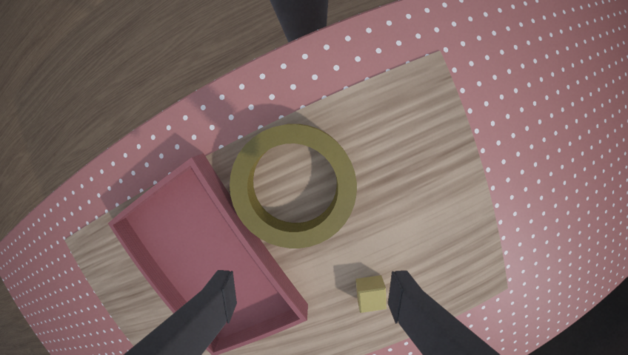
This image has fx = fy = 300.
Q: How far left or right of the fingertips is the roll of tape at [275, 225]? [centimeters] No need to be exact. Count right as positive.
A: -3
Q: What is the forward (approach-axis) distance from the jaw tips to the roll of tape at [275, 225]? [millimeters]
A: 108
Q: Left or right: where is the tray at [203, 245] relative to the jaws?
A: left
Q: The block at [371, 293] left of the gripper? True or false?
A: False
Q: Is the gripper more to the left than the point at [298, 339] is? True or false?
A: False
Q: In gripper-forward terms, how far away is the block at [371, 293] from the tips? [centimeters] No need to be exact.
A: 10
